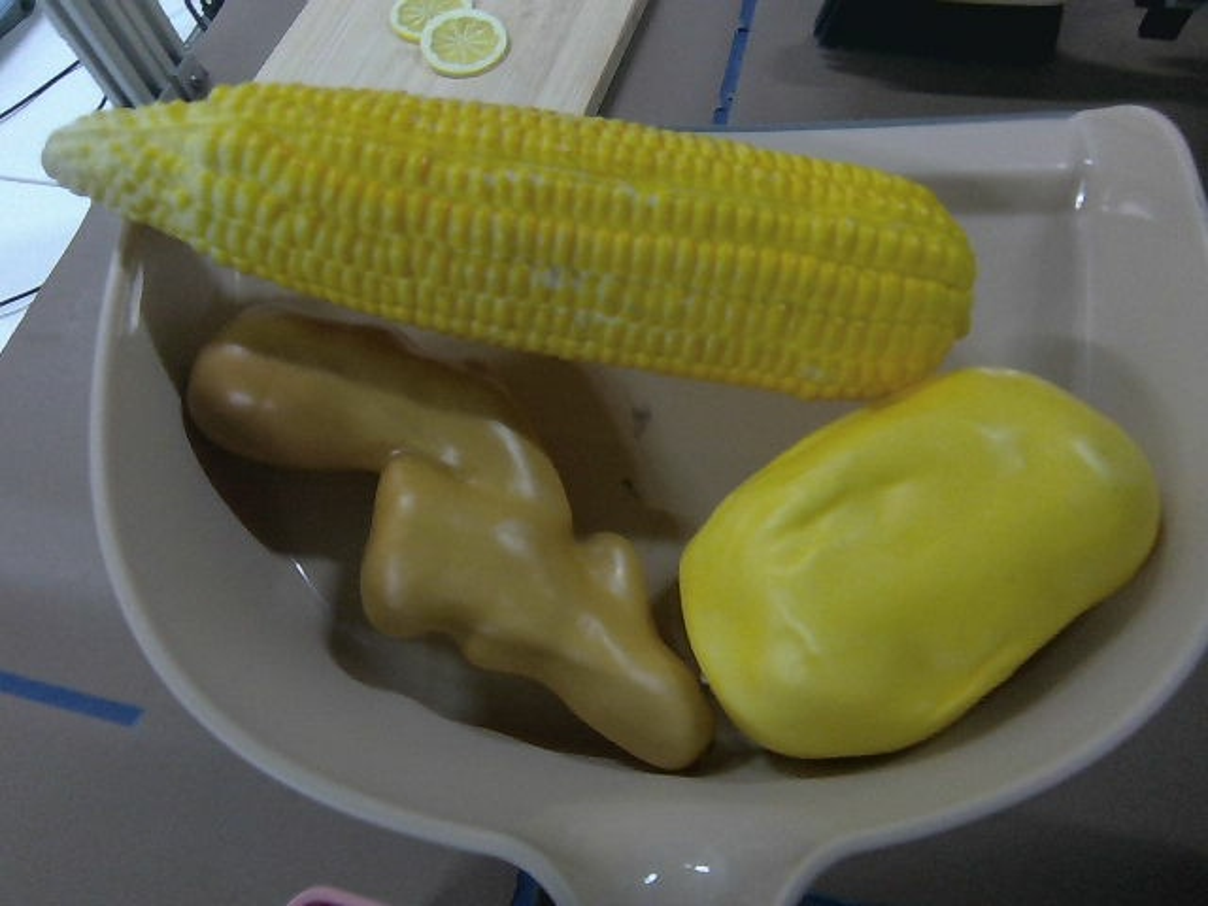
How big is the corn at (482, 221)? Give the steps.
True span ≈ 18.8 cm
Opposite edges: (46, 150), (970, 301)
Span in the image = sqrt((970 - 46)^2 + (301 - 150)^2) = 936 px
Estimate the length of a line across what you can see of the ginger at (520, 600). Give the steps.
True span ≈ 13.1 cm
Opposite edges: (266, 312), (669, 769)
Span in the image = sqrt((669 - 266)^2 + (769 - 312)^2) = 609 px
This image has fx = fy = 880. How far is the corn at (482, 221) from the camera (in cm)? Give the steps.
Distance = focal length * true span / span in the image = 880 * 18.8 / 936 = 17.7 cm
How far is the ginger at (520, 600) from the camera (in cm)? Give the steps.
Distance = focal length * true span / span in the image = 880 * 13.1 / 609 = 18.9 cm
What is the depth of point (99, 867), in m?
0.396
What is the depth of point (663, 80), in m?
0.583
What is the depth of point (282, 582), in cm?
20.5
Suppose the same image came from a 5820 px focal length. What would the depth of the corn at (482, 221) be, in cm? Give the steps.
Distance = focal length * true span / span in the image = 5820 * 18.8 / 936 = 116.9 cm
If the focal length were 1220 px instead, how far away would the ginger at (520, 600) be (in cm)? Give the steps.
Distance = focal length * true span / span in the image = 1220 * 13.1 / 609 = 26.2 cm
